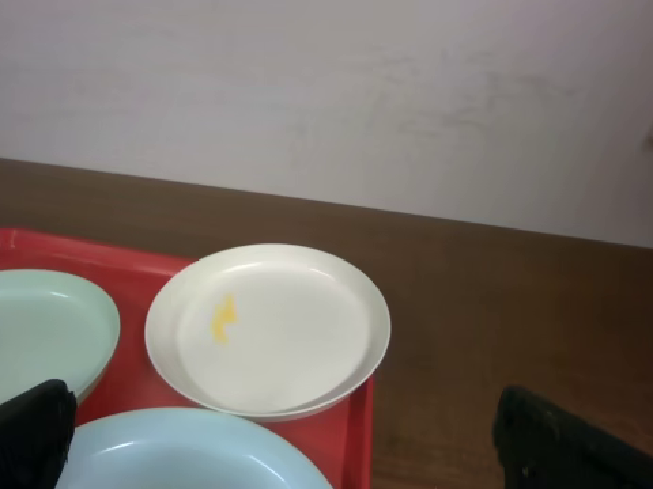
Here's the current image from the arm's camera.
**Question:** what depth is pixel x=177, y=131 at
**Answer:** 60.2 cm.

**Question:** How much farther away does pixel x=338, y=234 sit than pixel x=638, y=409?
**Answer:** 19.3 cm.

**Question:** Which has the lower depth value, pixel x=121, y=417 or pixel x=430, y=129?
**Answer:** Pixel x=121, y=417.

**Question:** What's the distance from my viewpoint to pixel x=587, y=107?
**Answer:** 56.2 cm.

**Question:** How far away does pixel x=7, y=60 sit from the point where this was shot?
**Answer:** 56.7 cm.

